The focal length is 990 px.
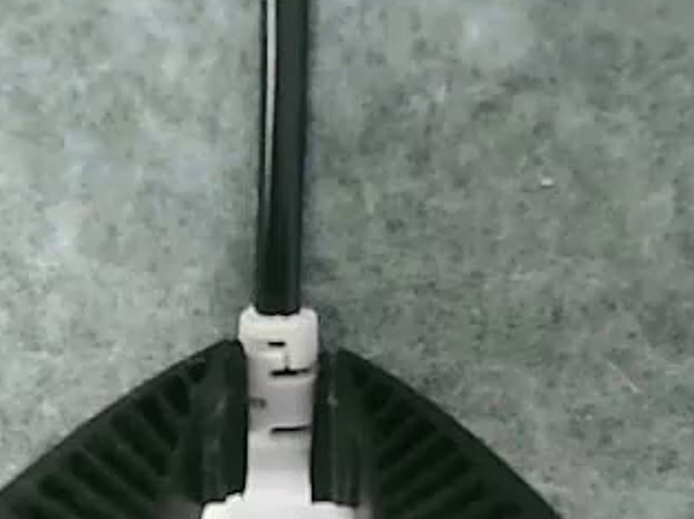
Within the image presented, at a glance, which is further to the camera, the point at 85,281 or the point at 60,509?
the point at 85,281

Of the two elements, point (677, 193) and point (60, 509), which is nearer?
point (60, 509)

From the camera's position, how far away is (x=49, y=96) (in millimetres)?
111

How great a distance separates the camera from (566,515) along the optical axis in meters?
0.136

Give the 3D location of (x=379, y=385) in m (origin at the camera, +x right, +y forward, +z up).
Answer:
(0.004, 0.119, -0.015)

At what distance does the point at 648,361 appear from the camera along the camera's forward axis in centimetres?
12.7

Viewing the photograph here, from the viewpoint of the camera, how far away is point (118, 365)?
0.125 meters

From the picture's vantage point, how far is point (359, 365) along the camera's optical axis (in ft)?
0.399

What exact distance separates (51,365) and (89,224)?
20 mm

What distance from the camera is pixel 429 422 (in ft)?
0.366

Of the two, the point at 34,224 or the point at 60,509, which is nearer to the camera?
the point at 60,509

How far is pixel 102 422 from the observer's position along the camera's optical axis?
0.107 m

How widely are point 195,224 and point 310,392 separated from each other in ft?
0.082

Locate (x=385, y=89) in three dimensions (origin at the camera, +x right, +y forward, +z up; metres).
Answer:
(0.004, 0.112, 0.019)

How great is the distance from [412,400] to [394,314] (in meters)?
0.013

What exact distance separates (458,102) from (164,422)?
49 millimetres

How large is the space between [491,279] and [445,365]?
13mm

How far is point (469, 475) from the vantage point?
104 millimetres

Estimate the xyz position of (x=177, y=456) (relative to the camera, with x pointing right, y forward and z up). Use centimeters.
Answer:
(-1.8, 10.5, -2.0)

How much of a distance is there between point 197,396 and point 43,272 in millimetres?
25

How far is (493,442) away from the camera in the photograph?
13.1cm
